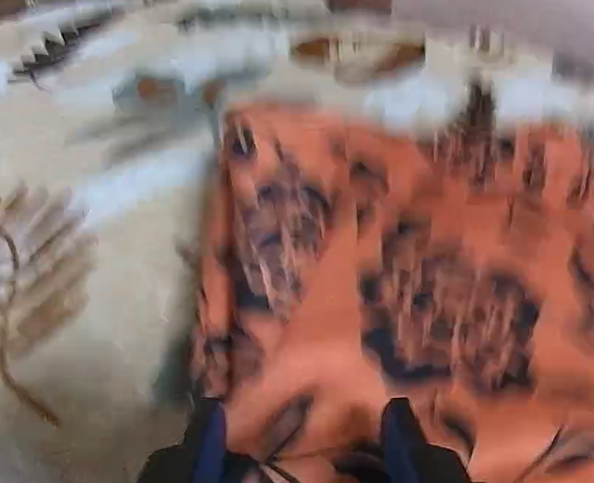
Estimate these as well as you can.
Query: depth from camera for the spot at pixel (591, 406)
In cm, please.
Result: I'd estimate 13.9 cm.
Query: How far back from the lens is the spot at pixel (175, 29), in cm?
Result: It's 41.8 cm away.
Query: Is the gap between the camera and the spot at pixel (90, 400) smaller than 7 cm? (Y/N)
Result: N
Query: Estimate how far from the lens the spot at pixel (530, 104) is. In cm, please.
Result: 41.3 cm from the camera.
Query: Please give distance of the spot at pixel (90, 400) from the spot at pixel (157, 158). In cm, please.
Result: Roughly 16.5 cm in a straight line.
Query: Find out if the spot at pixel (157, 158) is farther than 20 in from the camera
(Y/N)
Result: N
